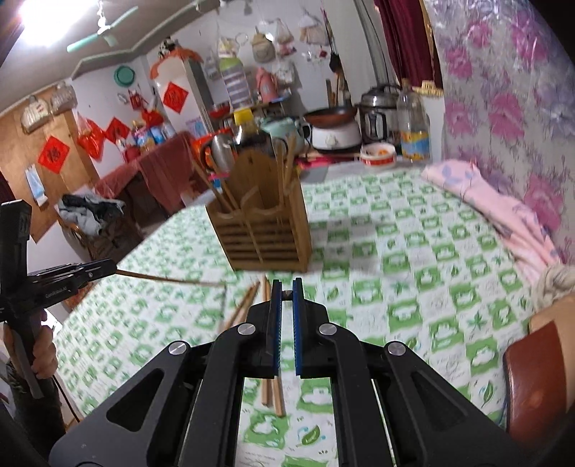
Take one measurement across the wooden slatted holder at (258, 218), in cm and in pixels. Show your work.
Actual size: about 20.2 cm
Edges: (246, 150), (266, 269)
Size in the image = sqrt((266 - 246)^2 + (269 - 150)^2) = 121 px
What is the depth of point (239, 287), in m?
0.360
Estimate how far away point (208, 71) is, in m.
2.053
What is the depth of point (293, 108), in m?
2.258
